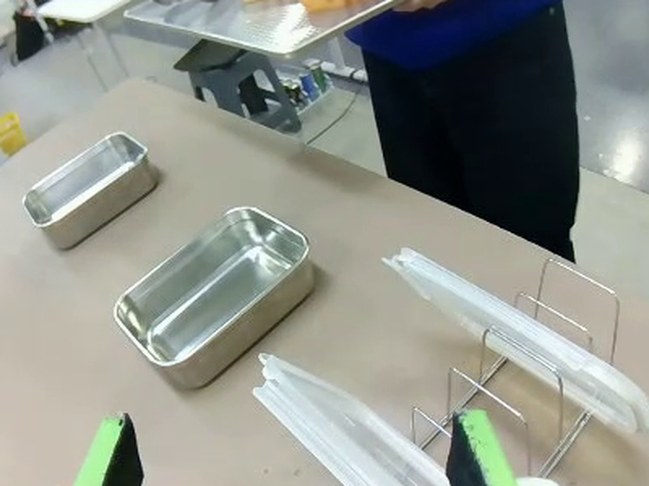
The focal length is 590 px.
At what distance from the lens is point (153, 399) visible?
20.82 inches

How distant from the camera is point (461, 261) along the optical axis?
1.833ft

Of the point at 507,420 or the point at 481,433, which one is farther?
the point at 507,420

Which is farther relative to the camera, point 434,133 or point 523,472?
point 434,133

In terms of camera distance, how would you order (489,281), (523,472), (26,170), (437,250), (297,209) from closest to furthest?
(523,472) → (489,281) → (437,250) → (297,209) → (26,170)

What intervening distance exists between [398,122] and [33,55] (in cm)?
511.7

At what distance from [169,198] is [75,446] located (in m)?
0.36

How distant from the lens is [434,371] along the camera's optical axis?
0.48 metres

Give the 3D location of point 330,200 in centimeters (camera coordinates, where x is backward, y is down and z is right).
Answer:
(-67.4, -4.9, 0.7)

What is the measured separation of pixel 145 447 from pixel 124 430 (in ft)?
1.29

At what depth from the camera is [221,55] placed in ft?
7.64

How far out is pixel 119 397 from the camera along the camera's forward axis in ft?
1.77

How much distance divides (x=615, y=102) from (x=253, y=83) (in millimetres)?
1566

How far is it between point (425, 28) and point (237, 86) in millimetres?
1804

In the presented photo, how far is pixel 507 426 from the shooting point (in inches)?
16.74

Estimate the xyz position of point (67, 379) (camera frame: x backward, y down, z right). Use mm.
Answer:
(-573, 148, -272)

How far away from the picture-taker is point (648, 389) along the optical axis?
40.9 centimetres

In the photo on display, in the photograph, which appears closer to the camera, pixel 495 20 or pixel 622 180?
pixel 495 20

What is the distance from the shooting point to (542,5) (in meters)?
0.65

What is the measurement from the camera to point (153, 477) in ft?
1.52

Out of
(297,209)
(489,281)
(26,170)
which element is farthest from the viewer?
(26,170)

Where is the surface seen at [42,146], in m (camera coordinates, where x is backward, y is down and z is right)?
(-1.002, -0.184, -0.525)

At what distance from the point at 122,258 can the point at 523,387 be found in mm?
491
